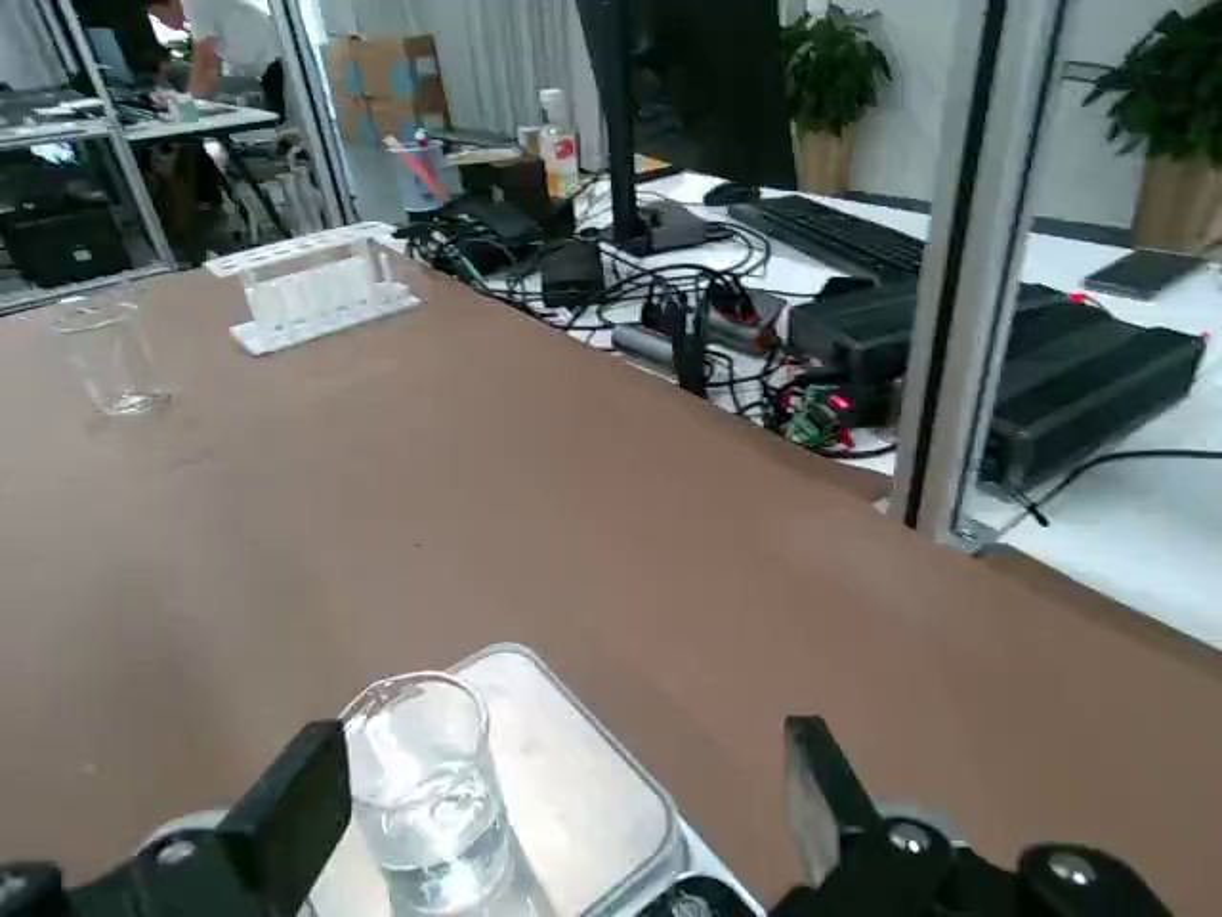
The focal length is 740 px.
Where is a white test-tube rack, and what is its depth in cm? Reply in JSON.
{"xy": [308, 304], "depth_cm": 90.2}
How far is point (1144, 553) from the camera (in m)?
0.48
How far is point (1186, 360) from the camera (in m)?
0.59
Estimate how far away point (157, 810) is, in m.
0.36
